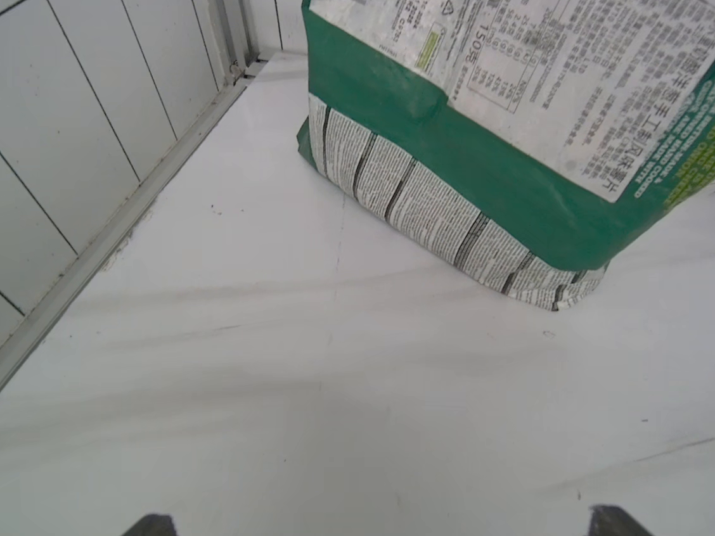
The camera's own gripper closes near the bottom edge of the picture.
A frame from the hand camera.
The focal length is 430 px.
How far must you still advance to be level with the bag seen at <536, 92>? No need to be exact.
Answer:
approx. 137 millimeters
Quick one: is the bag seen at <536, 92> leftward of the tool tip? Return a boolean.
Answer:
false
